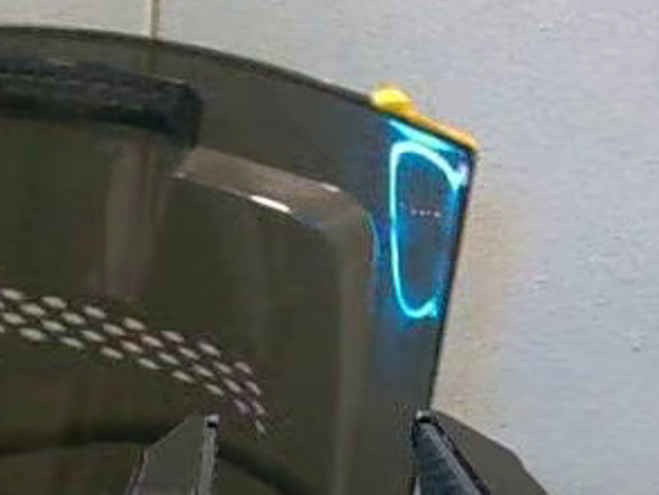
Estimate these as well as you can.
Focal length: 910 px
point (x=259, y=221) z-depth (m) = 0.432
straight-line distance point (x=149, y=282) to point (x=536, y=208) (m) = 0.253
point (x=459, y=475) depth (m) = 0.095
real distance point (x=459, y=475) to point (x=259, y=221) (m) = 0.342
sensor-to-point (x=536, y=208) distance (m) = 0.573
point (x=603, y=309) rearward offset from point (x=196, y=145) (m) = 0.123
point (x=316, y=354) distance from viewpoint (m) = 0.428
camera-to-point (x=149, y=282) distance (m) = 0.441
